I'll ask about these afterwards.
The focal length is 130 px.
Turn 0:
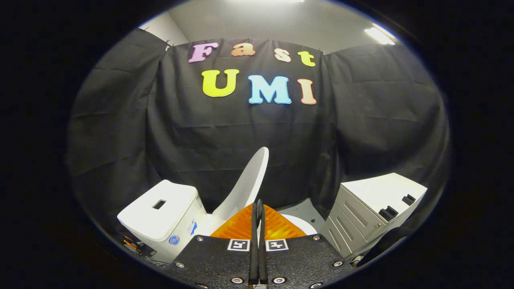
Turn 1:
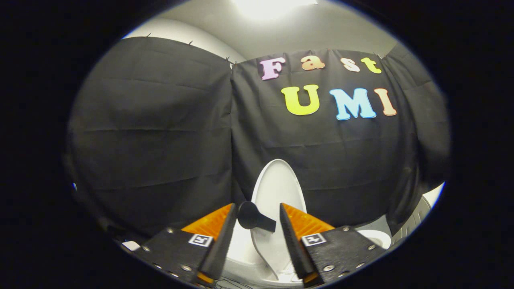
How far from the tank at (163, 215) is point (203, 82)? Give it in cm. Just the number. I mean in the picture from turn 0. 107.9
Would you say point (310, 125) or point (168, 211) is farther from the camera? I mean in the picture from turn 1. point (310, 125)
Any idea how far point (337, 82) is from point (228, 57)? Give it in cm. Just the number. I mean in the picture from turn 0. 109.2
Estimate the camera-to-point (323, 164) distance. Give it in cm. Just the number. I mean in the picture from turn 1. 90.9
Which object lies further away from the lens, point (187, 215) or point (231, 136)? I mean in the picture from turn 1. point (231, 136)
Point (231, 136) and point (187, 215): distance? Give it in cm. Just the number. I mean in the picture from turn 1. 77.1
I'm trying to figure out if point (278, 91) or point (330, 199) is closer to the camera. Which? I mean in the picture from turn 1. point (330, 199)
